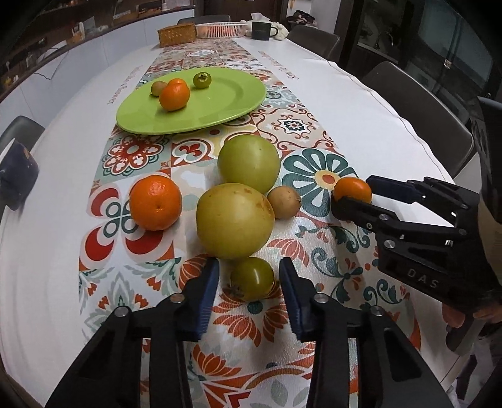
[request] Width of the green tomato at pixel column 251, row 276 please. Measure in cm. Leave out the unit.
[reply] 2.6
[request] Which is closer to the camera if you compare the green plate and the green tomato at pixel column 251, row 276?
[reply] green tomato
[request] How far are the orange at pixel column 156, row 196 and the green plate at pixel column 234, row 92 from each other in cm? Leave out the unit.
[reply] 21.6
